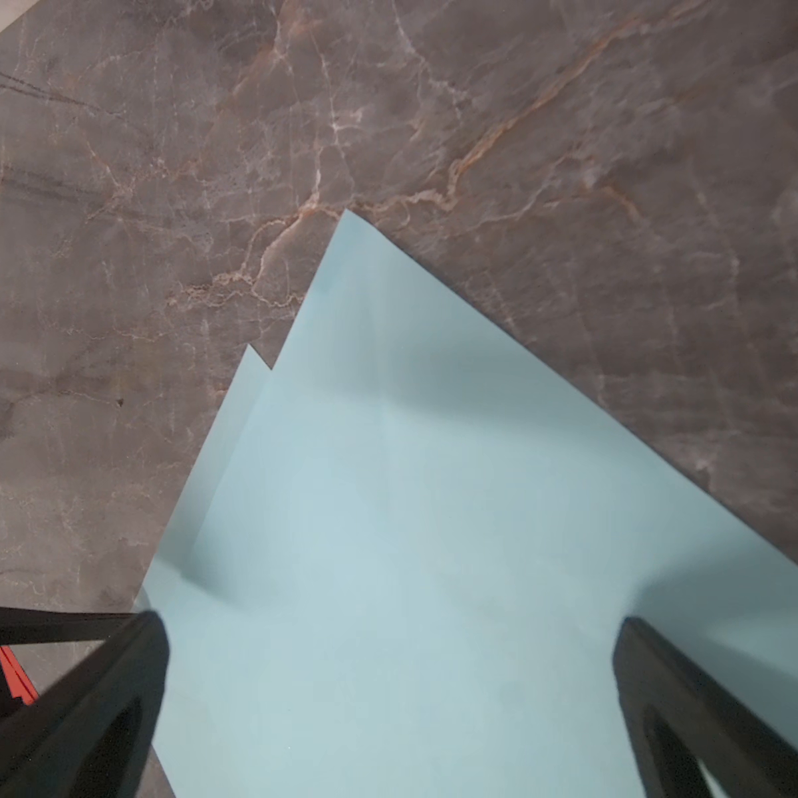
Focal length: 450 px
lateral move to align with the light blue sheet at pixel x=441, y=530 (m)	right by 0.014
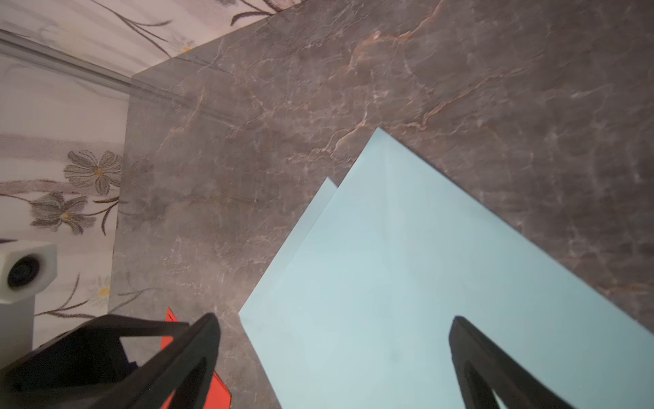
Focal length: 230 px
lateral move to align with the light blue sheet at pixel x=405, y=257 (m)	right by 0.052
